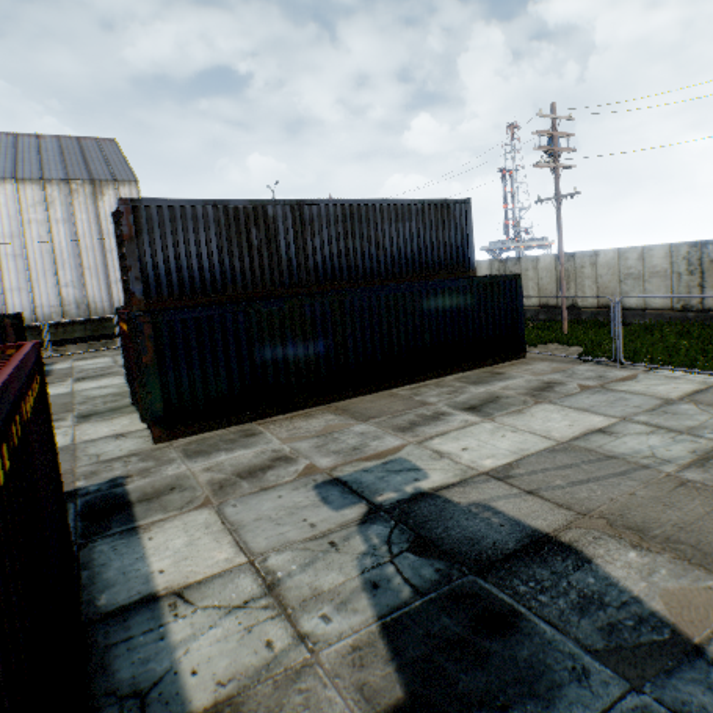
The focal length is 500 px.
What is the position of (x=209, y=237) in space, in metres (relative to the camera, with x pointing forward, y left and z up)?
(14.47, 4.20, 3.48)

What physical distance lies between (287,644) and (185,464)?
6013mm

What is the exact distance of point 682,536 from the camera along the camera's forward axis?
6.09 m

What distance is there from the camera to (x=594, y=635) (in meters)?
4.75

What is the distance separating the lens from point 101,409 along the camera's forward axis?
52.8 ft

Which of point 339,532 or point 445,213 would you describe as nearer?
point 339,532

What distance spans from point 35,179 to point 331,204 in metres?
27.2

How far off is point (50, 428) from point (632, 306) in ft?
77.3

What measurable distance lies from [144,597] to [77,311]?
32.0 metres

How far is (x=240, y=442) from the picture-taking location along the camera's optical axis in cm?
1147

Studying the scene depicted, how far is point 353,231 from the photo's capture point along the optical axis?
656 inches

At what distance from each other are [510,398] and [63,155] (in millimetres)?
40058

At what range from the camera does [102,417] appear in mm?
15068

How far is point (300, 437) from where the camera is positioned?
11354 mm

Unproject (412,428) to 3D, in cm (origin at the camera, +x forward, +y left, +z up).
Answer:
(1119, -129, -156)

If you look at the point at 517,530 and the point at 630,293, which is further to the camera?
the point at 630,293

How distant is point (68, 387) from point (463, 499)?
59.8 ft

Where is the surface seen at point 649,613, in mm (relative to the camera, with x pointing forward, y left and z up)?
(4928, -2870, -2486)

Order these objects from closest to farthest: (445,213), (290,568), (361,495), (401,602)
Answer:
(401,602) → (290,568) → (361,495) → (445,213)

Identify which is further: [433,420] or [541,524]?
[433,420]

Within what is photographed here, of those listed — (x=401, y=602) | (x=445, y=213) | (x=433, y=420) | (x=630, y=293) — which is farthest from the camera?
(x=630, y=293)

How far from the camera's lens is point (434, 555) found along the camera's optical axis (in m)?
6.31

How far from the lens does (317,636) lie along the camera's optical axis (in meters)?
5.18
